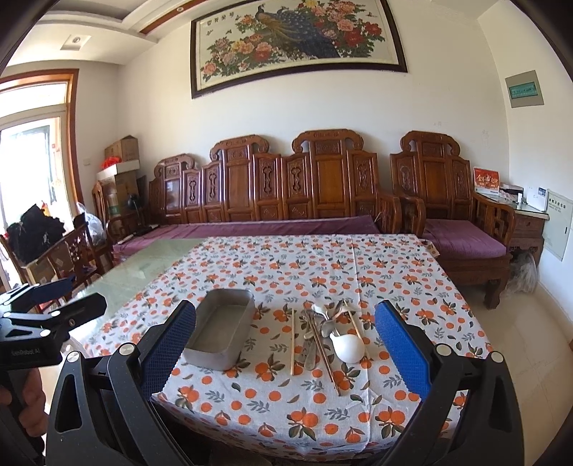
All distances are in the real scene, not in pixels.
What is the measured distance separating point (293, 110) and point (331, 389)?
5.545ft

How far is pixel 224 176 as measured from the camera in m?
1.70

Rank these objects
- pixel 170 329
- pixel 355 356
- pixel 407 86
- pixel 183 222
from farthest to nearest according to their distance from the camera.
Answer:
pixel 183 222 → pixel 407 86 → pixel 355 356 → pixel 170 329

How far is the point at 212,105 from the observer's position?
1559mm

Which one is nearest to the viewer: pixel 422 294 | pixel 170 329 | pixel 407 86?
pixel 170 329

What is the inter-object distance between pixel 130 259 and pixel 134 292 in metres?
0.39

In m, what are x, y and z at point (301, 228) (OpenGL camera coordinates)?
(0.101, 0.084, -1.392)

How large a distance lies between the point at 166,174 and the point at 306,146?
134.3cm

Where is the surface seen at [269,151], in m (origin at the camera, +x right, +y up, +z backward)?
(-0.123, 0.702, -1.609)

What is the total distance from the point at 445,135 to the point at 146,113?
9.101 ft

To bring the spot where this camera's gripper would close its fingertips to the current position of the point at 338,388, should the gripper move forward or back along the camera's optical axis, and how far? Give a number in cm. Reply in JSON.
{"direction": "forward", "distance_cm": 17.3}

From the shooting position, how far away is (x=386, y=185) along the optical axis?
58.72 inches

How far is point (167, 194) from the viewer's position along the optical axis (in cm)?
188.5

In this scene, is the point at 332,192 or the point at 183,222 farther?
the point at 183,222

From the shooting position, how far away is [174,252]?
3.070 feet

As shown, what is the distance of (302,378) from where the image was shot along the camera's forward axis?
332 millimetres

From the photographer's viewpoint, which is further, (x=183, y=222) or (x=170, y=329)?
(x=183, y=222)

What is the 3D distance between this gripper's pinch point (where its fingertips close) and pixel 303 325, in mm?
369

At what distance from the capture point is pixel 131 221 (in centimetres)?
170.7

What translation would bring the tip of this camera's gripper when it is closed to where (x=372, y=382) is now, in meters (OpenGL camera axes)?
(0.148, -0.204, -0.171)

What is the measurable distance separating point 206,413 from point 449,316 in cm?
54.5

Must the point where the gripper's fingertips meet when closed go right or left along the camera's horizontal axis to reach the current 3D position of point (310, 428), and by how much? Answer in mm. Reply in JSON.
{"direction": "right", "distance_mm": 36}

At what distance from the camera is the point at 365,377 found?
0.31 metres

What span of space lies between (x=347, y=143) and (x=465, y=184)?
3.209 feet

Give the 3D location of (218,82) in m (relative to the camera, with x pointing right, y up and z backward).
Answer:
(-0.570, 1.347, -1.455)

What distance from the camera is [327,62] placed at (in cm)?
123.1

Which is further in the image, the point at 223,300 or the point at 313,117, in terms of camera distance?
the point at 313,117
